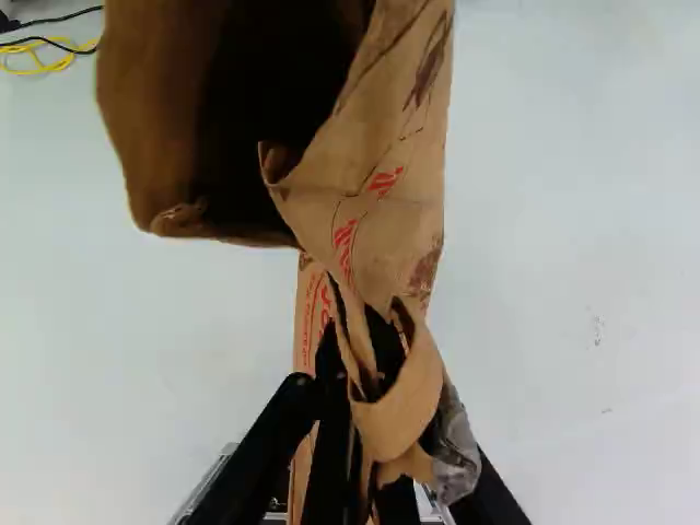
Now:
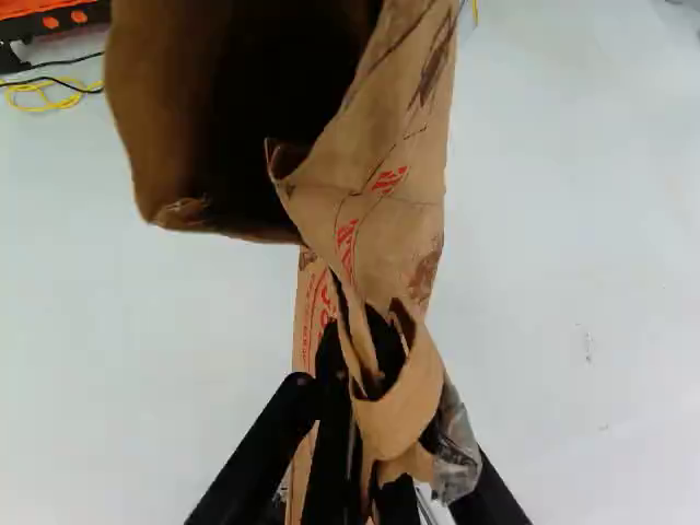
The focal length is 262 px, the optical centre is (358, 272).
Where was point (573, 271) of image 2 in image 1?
[588, 254]
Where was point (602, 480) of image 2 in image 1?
[597, 460]
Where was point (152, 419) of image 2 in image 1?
[161, 390]
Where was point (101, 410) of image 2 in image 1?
[111, 381]
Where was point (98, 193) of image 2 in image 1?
[95, 162]
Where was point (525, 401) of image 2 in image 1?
[527, 383]
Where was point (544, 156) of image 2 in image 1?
[568, 128]
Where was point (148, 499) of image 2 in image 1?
[160, 464]
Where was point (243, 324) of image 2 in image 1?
[247, 300]
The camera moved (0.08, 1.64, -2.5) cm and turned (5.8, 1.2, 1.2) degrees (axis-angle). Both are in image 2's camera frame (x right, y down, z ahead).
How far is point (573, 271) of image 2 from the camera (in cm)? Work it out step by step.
In image 1: (588, 254)
Lens distortion: small
Corrected for the turn = (588, 254) rotated by (-5.8, -1.2, -1.2) degrees = (578, 276)
Parallax in x = 578 - 573 = 5 px, too small to triangulate
Depth ≈ 102.5 cm
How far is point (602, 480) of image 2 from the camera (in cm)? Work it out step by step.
In image 1: (597, 460)
Lens distortion: too large to triangulate
Depth ≈ 85.7 cm
